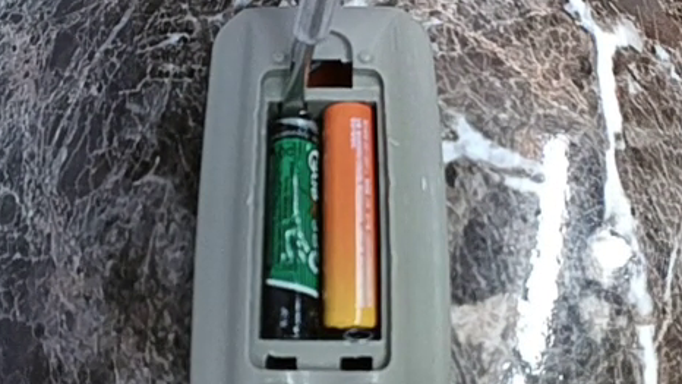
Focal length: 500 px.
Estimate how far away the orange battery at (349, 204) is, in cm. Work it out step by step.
Physical size: about 4.3 cm
Edges: (349, 103), (349, 329)
Size in the image = 329 - 103 = 226 px
Distance from the camera = focal length * physical size / size in the image = 500 * 4.3 / 226 = 9.5 cm
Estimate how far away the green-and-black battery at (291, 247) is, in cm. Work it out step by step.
Physical size: about 4.2 cm
Edges: (291, 115), (291, 337)
Size in the image = 337 - 115 = 222 px
Distance from the camera = focal length * physical size / size in the image = 500 * 4.2 / 222 = 9.5 cm
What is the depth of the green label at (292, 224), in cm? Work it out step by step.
Physical size: about 2.9 cm
Edges: (292, 137), (292, 289)
Size in the image = 289 - 137 = 152 px
Distance from the camera = focal length * physical size / size in the image = 500 * 2.9 / 152 = 9.5 cm
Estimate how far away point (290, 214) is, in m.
0.09
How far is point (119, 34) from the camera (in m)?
0.13
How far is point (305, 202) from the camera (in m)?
0.09
